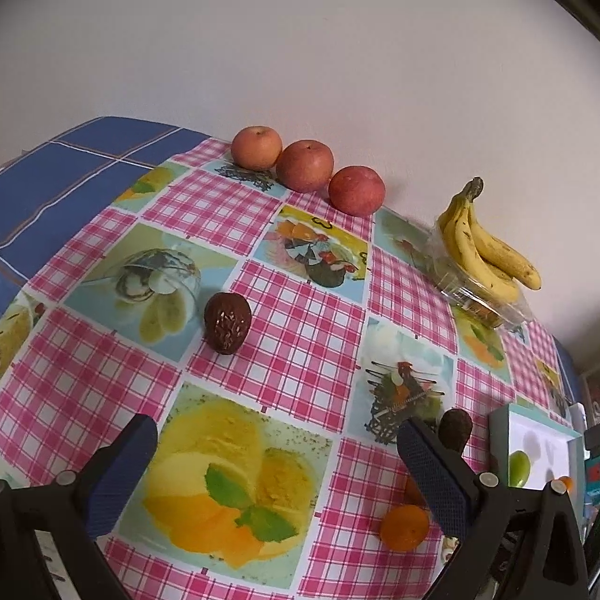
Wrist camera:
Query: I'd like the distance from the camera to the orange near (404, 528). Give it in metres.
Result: 0.145m, roughly.
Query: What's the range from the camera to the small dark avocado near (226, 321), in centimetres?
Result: 19.4cm or so.
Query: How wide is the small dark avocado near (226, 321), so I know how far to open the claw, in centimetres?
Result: About 3.3cm, judging by the image.
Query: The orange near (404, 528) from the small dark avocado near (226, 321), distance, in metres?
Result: That's roughly 0.188m.
